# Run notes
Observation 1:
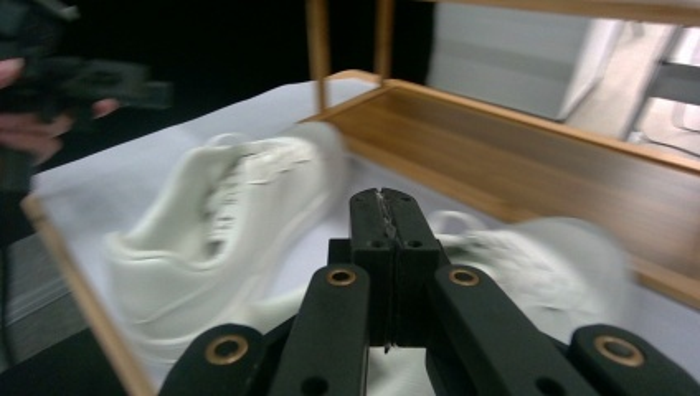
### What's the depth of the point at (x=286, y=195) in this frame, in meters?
0.309

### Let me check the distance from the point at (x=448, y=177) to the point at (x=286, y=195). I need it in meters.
0.189

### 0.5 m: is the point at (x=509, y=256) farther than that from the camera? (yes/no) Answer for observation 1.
No.

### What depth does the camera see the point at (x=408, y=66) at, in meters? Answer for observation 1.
1.849

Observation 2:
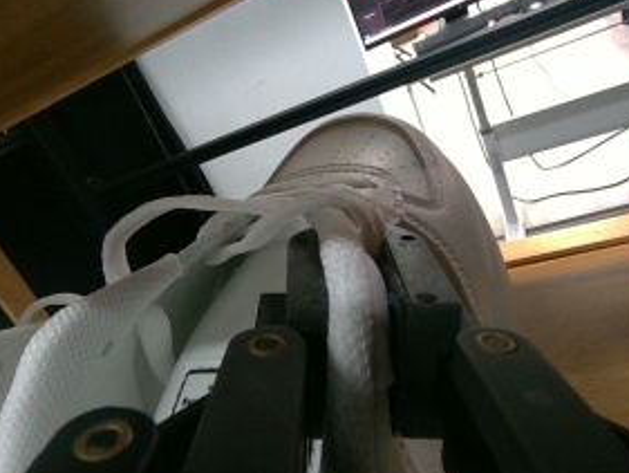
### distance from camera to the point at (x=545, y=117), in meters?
1.571

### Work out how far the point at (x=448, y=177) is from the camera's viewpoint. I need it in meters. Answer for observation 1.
0.400

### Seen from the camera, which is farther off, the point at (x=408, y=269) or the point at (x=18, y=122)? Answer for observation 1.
point at (x=18, y=122)

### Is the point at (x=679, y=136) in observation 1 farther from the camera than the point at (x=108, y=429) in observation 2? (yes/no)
Yes.

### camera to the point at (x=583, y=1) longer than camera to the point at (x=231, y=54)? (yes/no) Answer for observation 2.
No.

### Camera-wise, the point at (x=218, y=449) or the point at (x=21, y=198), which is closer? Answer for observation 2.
point at (x=218, y=449)

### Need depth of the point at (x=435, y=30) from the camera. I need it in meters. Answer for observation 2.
1.495

